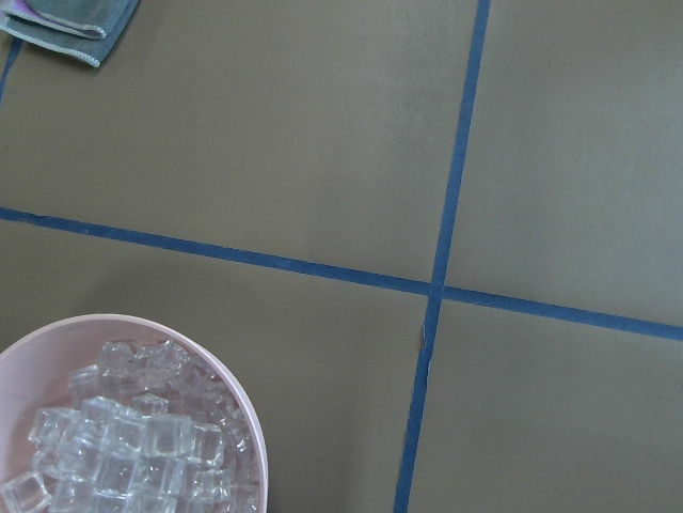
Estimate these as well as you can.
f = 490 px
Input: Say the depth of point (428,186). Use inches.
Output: 15.4
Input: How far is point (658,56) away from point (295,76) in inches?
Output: 11.6
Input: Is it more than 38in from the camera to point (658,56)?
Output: No.
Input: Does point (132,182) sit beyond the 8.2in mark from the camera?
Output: Yes.
